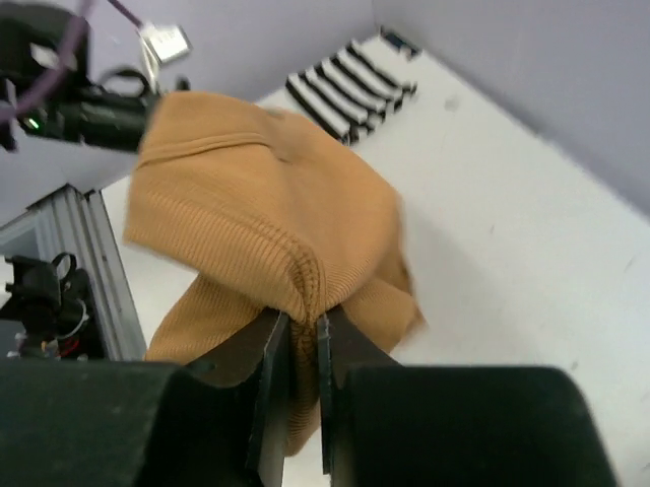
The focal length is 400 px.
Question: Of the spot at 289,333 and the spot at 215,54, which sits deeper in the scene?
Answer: spot at 215,54

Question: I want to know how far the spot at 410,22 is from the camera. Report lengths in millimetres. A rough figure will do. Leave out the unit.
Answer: 788

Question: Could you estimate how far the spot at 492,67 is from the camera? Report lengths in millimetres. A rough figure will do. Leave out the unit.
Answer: 662

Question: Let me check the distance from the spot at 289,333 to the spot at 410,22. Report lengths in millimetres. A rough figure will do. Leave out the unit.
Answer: 850

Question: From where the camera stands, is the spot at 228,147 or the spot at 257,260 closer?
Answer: spot at 257,260

